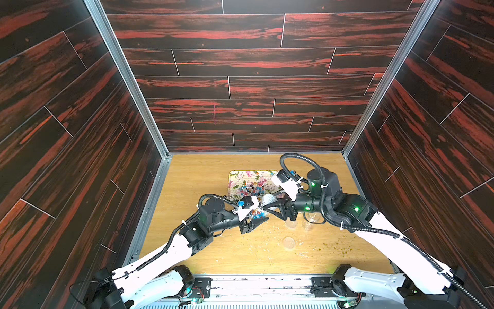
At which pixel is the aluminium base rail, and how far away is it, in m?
(238, 291), 0.751 m
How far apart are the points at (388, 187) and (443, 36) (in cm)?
58.4
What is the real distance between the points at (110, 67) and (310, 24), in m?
0.819
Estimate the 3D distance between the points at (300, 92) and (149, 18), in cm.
68.4
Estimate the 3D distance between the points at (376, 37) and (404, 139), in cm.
42.9
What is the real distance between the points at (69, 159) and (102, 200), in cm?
20.6
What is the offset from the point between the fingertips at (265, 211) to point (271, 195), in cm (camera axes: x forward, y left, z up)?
-4.2, -1.4, 6.4
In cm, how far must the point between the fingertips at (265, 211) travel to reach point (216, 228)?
18.0
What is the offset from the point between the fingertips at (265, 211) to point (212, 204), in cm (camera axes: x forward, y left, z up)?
-11.8, 16.4, 4.6
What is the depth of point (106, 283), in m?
0.425
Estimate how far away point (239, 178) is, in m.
1.093
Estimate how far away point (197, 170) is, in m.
1.137
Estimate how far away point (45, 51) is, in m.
0.525
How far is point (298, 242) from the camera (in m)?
0.867
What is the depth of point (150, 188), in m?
1.105
